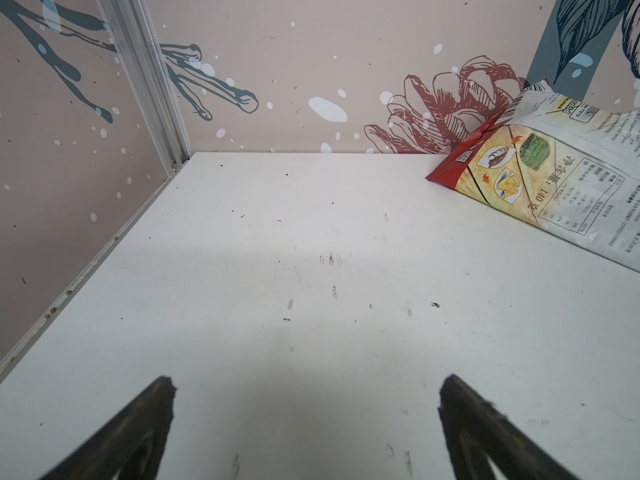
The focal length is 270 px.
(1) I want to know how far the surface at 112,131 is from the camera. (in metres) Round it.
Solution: The surface at 112,131 sits about 0.36 metres away.
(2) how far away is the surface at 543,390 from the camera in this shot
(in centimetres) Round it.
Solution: The surface at 543,390 sits about 19 centimetres away.
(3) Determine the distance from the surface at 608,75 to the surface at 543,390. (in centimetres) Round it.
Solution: Around 44 centimetres.
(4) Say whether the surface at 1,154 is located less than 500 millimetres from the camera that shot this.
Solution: Yes.
